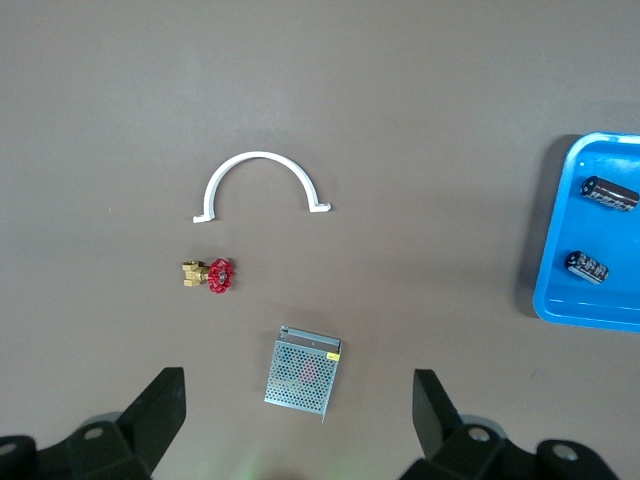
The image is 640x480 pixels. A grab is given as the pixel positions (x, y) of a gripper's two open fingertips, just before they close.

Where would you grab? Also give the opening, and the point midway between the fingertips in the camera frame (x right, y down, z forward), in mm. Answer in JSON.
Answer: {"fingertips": [[569, 279], [592, 251]], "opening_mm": 49, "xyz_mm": [367, 30, 546]}

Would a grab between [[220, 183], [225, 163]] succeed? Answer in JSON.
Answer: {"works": false, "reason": "too_narrow"}

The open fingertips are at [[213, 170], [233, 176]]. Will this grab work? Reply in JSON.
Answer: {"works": true}

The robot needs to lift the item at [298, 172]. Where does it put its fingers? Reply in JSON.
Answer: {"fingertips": [[254, 144], [257, 164]]}

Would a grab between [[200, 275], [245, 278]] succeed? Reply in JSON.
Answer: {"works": true}

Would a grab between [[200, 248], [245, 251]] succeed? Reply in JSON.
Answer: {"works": false, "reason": "misses"}

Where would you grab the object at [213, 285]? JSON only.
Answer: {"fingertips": [[216, 248], [228, 298]]}

